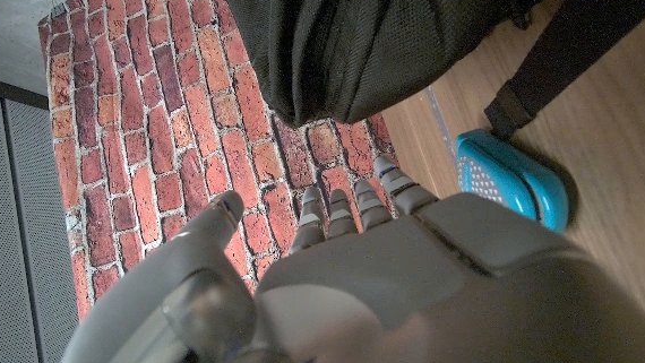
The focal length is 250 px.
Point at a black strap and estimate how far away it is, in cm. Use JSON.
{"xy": [582, 27], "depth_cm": 11.8}
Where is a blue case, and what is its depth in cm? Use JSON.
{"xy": [504, 175], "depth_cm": 16.4}
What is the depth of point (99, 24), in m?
0.79
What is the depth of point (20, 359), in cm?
97.9
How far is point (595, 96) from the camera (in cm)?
12.2
